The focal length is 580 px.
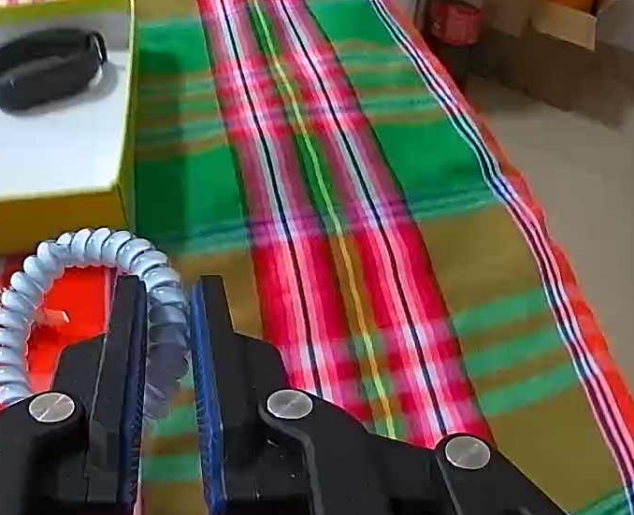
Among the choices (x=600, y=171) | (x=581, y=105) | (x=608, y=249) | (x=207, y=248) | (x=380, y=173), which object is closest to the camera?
(x=207, y=248)

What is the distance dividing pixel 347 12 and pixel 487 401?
23.8 centimetres

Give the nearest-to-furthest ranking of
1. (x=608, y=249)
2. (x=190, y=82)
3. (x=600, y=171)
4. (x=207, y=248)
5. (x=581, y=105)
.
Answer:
(x=207, y=248), (x=190, y=82), (x=608, y=249), (x=600, y=171), (x=581, y=105)

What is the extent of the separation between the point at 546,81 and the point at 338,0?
3.056ft

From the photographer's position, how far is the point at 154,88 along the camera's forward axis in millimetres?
271

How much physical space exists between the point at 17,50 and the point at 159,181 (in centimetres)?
12.7

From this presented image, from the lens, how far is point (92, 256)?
0.428 ft

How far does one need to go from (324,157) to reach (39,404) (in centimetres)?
18.9

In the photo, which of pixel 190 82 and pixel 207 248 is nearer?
pixel 207 248

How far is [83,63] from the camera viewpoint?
25.0cm

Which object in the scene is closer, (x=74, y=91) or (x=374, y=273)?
(x=374, y=273)

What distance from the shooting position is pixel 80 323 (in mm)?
186

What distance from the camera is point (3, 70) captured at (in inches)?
10.45

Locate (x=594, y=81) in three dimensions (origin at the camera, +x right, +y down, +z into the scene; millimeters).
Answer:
(673, -363, 1201)

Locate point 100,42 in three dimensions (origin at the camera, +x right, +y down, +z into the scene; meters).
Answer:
(-0.109, -0.110, 0.265)

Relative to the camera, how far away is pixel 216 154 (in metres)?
0.242

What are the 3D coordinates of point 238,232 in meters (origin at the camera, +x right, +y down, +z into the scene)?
(-0.030, -0.010, 0.218)

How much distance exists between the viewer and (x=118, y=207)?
0.188 m

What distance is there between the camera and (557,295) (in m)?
0.212

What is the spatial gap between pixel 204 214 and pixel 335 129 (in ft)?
0.250

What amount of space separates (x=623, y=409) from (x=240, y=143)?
19.3 centimetres

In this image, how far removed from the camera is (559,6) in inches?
37.41

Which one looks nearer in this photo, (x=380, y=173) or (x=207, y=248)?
(x=207, y=248)
